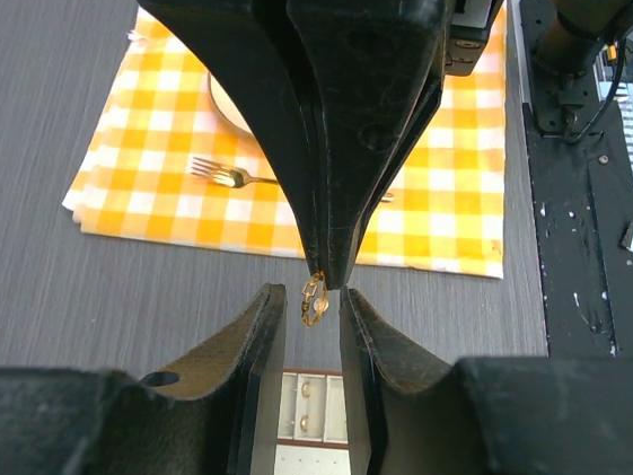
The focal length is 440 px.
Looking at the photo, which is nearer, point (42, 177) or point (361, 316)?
point (361, 316)

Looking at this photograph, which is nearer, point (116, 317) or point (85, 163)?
point (116, 317)

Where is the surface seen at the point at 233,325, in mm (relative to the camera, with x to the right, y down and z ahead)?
(-20, 21, 105)

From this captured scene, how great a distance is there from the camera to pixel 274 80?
0.294 ft

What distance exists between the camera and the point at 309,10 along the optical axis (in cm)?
6.4

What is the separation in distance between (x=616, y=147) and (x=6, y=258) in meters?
0.654

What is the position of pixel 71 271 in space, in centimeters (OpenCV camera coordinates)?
(-24.9, 3.4, 44.9)

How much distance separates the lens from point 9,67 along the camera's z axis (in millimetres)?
538

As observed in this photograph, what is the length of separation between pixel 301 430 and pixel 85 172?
0.352m

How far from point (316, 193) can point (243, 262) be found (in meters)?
0.331

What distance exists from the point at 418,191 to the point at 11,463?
1.481 ft

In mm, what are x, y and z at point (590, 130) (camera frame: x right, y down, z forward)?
(282, -110, 450)

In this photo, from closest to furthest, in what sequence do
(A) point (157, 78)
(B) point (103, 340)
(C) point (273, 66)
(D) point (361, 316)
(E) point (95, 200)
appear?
(C) point (273, 66) → (D) point (361, 316) → (B) point (103, 340) → (E) point (95, 200) → (A) point (157, 78)

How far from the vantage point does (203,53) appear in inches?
3.35

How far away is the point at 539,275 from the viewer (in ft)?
1.406

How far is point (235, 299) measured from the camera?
0.433 m

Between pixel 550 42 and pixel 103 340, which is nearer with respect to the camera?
pixel 103 340

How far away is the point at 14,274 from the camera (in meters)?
0.450

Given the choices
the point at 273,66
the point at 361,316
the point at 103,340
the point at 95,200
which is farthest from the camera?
the point at 95,200

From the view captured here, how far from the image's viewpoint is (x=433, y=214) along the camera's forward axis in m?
0.449

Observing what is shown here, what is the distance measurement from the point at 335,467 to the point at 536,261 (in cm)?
27.1

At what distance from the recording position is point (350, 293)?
13.0 centimetres

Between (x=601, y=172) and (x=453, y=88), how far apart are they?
181 mm
